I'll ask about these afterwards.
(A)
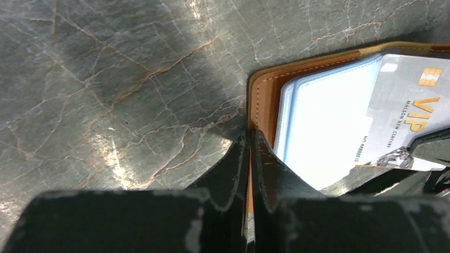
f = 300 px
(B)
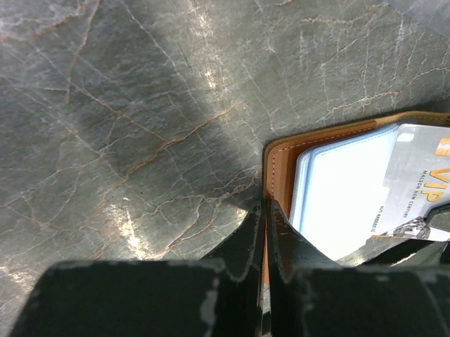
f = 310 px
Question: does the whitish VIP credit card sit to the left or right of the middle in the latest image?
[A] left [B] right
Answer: B

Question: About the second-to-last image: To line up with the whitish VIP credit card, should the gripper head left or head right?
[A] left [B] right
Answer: B

